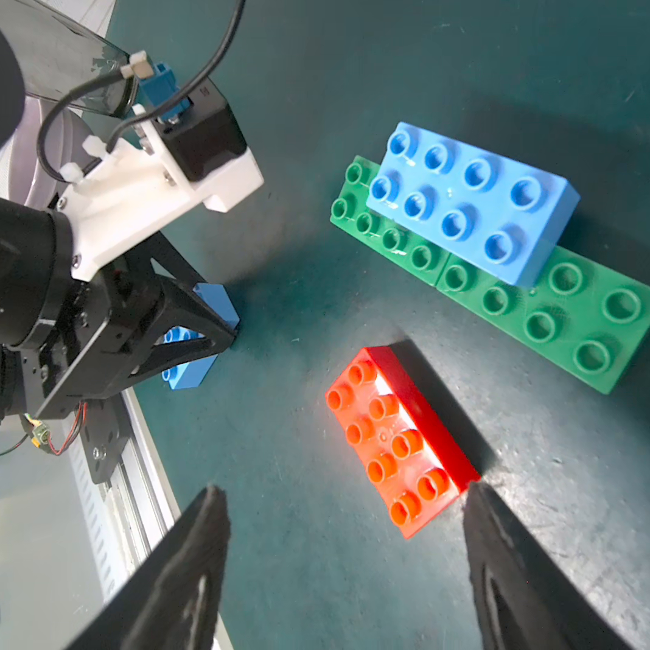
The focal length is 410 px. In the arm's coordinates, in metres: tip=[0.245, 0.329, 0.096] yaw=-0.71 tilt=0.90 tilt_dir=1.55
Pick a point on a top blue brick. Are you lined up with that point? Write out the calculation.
Top blue brick: pixel (469, 204)
Spot straight below the gripper: (481, 455)
Offset right in the picture ≈ 0.016 m (as if seen from straight overhead; perspective puts the point's pixel left of the landing spot)
Offset up in the picture ≈ 0.081 m
Picture right, in the arm's axes = (cos(yaw), sin(yaw)) = (cos(-0.71), sin(-0.71)) = (0.758, -0.652)
Picture up, in the arm's axes = (-sin(yaw), cos(yaw)) = (0.652, 0.758)
Move = offset right × picture right + offset up × picture up = 0.016 × (0.758, -0.652) + 0.081 × (0.652, 0.758) = (0.065, 0.051) m
Target = tip + move = (0.245, 0.329) + (0.065, 0.051) = (0.310, 0.380) m
Distance to move = √(0.065² + 0.051²) = 0.083 m
Lined up (within 0.02 m)? 0.083 ≥ 0.02, so no
